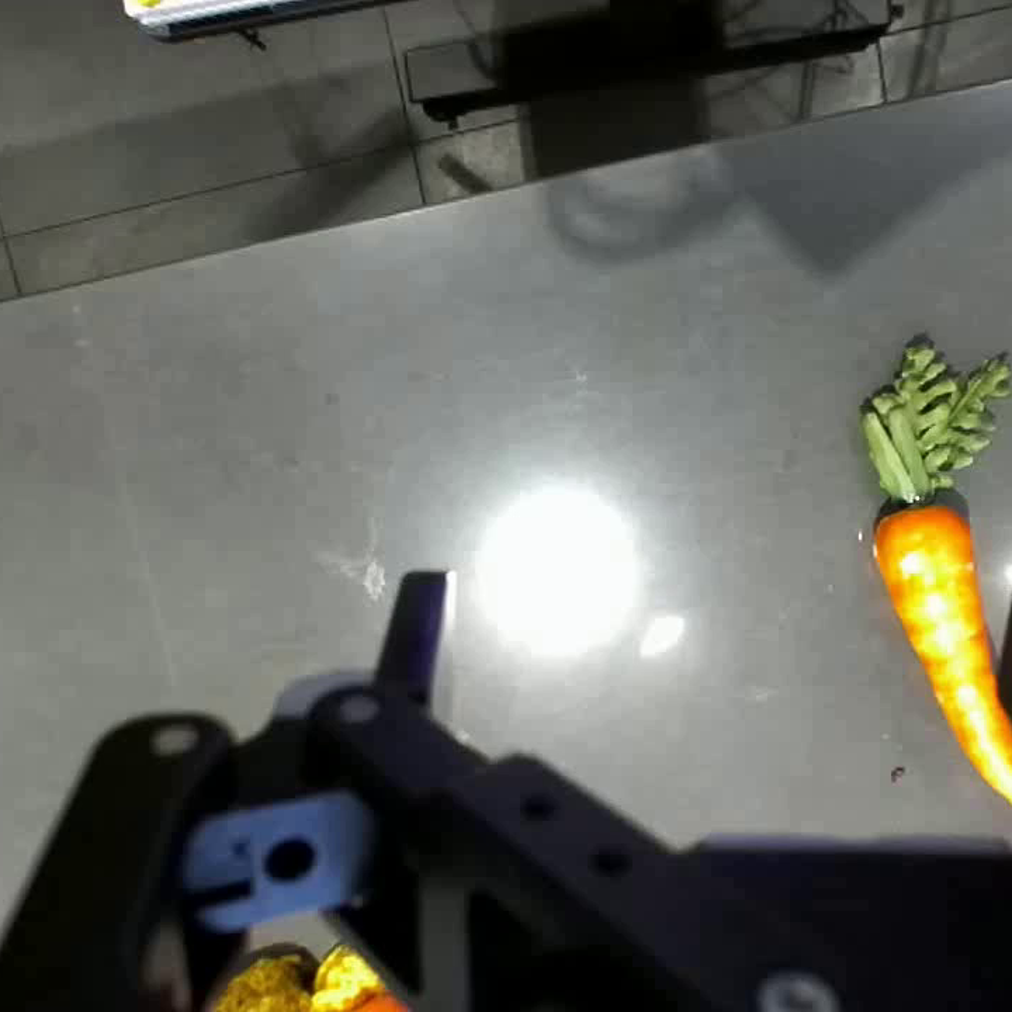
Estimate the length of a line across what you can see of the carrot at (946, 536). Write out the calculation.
Physical size ≈ 17.9 cm
Endpoints: (931, 346), (965, 753)
Size in the image = sqrt((965 - 931)^2 + (753 - 346)^2) = 408 px
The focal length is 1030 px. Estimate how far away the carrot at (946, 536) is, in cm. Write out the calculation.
Depth = focal length * physical size / size in the image = 1030 * 17.9 / 408 = 45.2 cm
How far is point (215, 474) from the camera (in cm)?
51.7
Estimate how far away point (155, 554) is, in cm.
52.9
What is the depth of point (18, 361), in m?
0.515
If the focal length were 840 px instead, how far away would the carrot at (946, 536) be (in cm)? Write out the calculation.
Depth = focal length * physical size / size in the image = 840 * 17.9 / 408 = 36.9 cm
